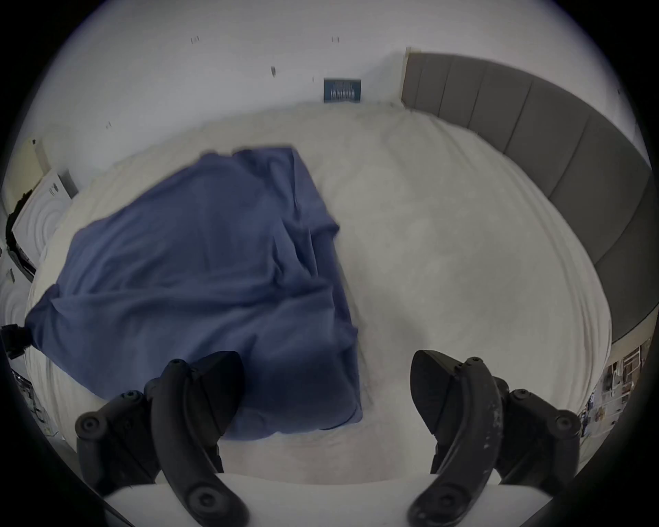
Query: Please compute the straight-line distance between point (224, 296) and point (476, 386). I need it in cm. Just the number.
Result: 22.1
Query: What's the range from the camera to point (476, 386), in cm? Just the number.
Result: 6.4
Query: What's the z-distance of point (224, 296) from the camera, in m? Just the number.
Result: 0.186
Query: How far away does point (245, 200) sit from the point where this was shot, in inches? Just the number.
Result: 10.3
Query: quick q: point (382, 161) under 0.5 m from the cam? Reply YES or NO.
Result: YES
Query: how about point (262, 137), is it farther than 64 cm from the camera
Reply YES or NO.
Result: NO
